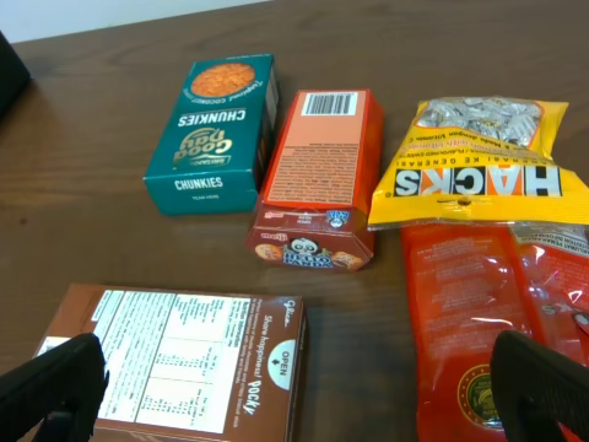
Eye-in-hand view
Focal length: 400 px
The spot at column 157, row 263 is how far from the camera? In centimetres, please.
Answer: 28.0
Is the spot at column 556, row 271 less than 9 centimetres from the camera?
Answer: No.
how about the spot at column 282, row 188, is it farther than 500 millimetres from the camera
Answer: No.
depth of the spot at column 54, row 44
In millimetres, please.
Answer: 548
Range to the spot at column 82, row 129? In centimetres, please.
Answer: 40.1
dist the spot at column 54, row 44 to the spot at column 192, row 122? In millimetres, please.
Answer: 394
